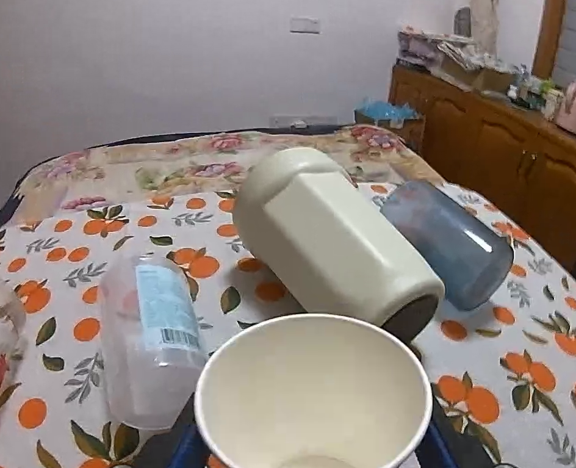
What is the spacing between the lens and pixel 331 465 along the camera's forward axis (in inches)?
5.12

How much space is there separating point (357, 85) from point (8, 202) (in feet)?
6.45

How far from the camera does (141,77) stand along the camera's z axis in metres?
1.80

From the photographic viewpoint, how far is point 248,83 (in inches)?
79.32

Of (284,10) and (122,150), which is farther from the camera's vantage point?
(284,10)

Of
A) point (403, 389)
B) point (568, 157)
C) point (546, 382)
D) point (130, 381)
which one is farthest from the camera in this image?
point (568, 157)

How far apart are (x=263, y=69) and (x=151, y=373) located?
6.888 feet

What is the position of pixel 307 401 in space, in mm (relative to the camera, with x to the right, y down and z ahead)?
(7, 62, 129)

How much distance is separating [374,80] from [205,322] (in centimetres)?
230.0

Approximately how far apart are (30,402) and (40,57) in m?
2.08

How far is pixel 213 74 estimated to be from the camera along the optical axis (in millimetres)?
1926

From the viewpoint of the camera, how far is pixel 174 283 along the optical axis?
0.20 m

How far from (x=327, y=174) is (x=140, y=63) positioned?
194.1 centimetres

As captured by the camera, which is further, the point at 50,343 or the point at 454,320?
the point at 454,320

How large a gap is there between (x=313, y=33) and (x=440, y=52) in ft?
2.32

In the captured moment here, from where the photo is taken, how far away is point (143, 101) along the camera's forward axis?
73.90 inches

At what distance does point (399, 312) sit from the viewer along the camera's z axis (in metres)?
0.18

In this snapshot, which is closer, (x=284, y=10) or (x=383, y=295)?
(x=383, y=295)

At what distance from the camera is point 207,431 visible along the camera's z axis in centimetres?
8.8

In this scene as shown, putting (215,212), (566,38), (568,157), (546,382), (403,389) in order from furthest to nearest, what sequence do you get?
1. (566,38)
2. (568,157)
3. (215,212)
4. (546,382)
5. (403,389)

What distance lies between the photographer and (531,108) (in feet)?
5.00

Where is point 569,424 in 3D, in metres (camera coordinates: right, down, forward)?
(0.186, 0.117, 0.171)

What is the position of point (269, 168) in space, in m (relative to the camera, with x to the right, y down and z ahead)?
(-0.012, -0.043, 0.243)
